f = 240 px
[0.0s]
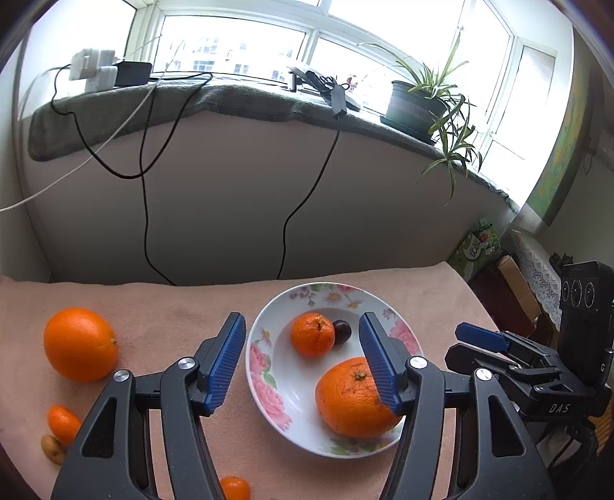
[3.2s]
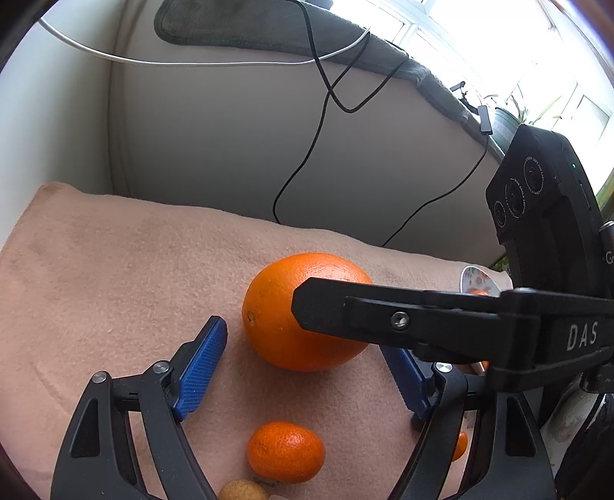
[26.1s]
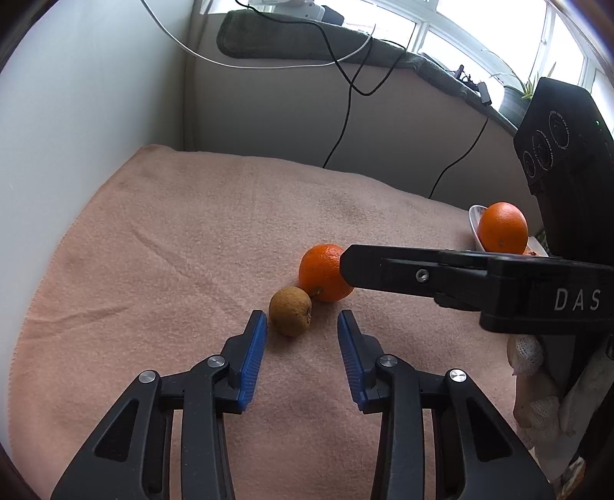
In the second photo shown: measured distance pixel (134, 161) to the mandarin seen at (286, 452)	13.9 in
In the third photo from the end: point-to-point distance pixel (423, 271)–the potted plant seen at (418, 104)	13.7 in
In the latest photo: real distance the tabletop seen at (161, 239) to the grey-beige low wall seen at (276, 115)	11.3 in
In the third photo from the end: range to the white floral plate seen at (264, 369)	6.9 in
